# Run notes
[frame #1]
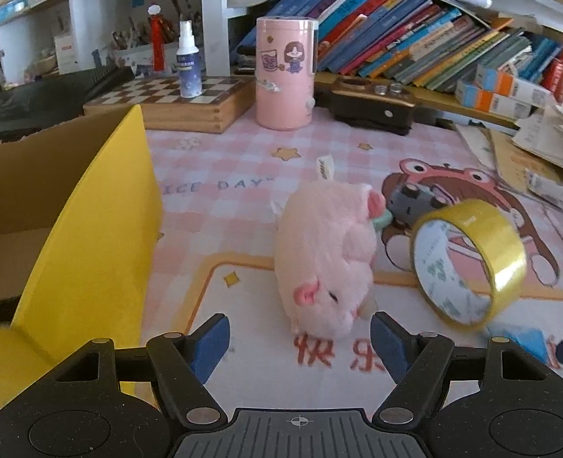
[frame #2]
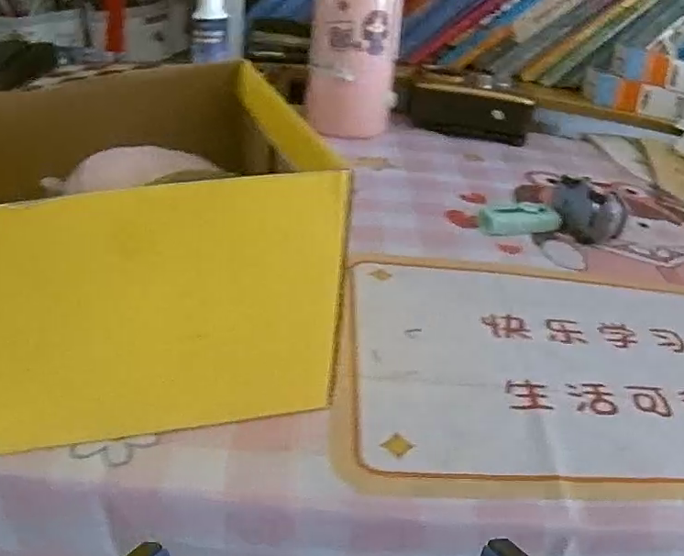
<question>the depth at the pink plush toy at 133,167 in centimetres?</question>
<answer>Approx. 37.8 cm.</answer>
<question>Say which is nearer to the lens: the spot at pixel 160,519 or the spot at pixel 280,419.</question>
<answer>The spot at pixel 160,519.</answer>
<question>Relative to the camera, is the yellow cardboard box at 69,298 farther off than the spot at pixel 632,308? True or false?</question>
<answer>False.</answer>
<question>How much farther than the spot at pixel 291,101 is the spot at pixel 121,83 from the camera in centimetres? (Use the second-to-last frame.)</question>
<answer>Approx. 14.8 cm.</answer>
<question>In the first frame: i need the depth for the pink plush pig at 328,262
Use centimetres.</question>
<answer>Approx. 19.6 cm.</answer>
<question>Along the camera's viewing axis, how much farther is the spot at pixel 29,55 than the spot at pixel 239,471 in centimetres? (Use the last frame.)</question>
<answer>Approx. 46.3 cm.</answer>
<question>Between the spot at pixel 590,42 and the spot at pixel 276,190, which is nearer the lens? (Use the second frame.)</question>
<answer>The spot at pixel 276,190.</answer>
